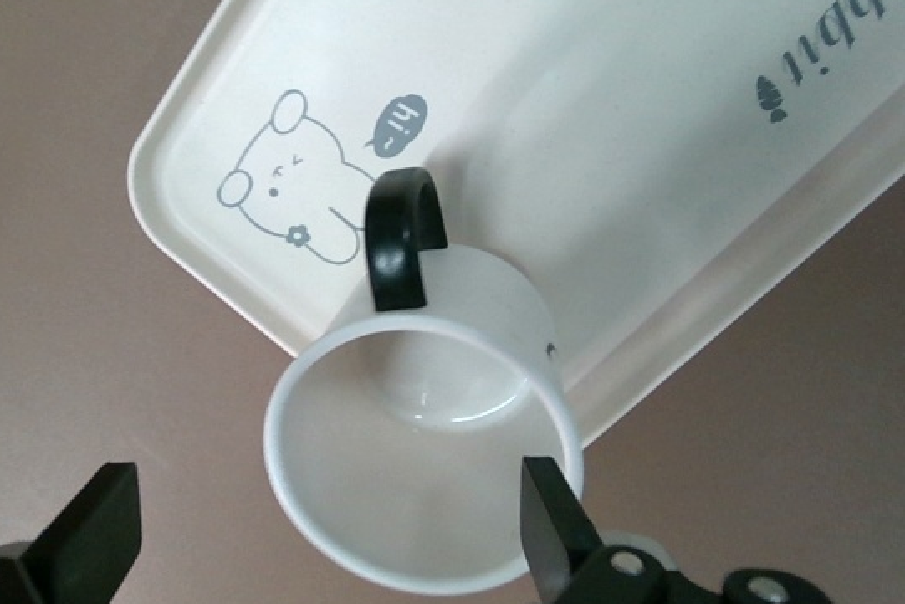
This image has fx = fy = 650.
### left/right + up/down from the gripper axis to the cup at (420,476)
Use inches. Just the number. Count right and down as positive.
(1.1, 1.4)

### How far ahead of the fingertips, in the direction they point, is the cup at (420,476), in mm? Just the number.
73

